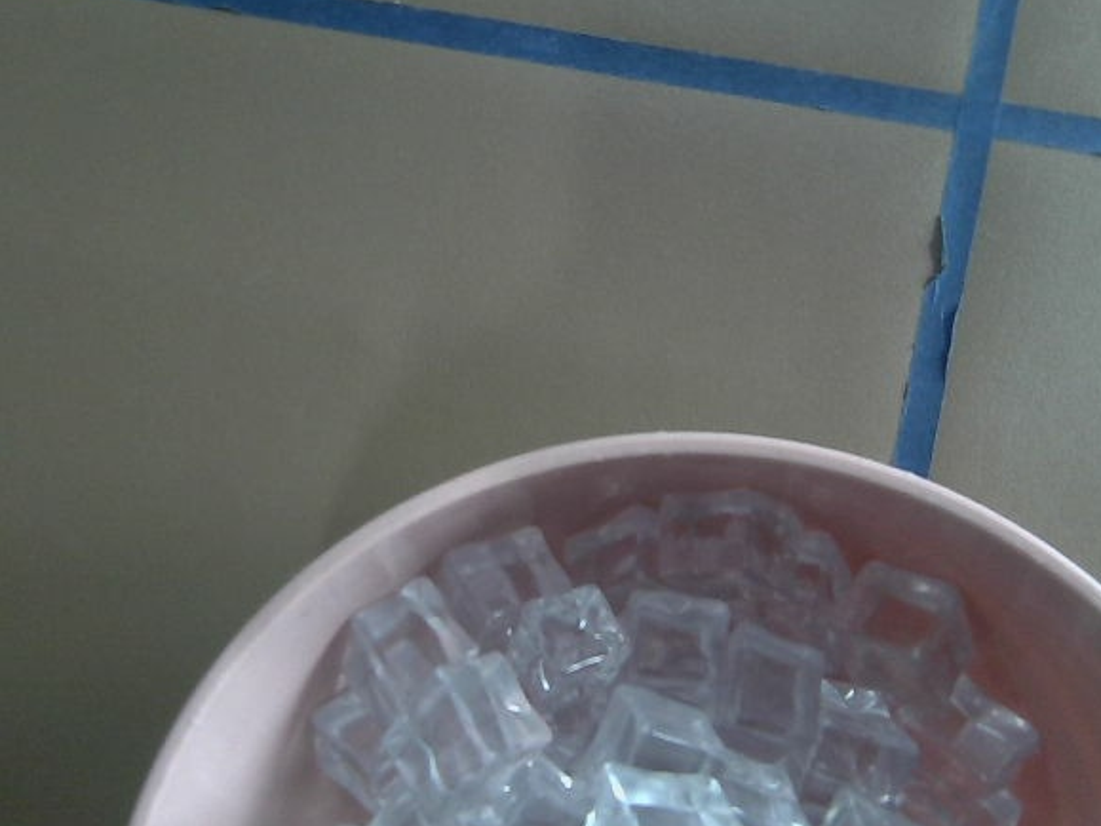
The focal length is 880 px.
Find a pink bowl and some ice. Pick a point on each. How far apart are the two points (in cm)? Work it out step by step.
Pink bowl: pixel (236, 792), depth ~ 17.6 cm
Ice: pixel (649, 817), depth ~ 15.7 cm
Gap across the image ~ 8.1 cm
Depth gap = 17.6 - 15.7 = 1.9 cm
Distance = sqrt(gap across the image**2 + depth gap**2) = sqrt(8.1**2 + 1.9**2) = 8.3 cm
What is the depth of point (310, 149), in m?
0.251
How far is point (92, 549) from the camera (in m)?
0.253
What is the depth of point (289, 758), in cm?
19.2
